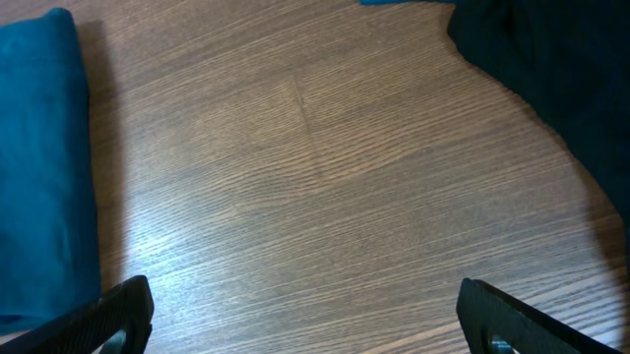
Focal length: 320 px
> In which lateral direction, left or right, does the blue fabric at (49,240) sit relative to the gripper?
Left.
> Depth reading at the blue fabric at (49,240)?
Roughly 0.245 metres.
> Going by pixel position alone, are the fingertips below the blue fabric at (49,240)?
Yes.
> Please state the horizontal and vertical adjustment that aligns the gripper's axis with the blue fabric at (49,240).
0.204 metres to the left; 0.076 metres down.
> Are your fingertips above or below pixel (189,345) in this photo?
Above.
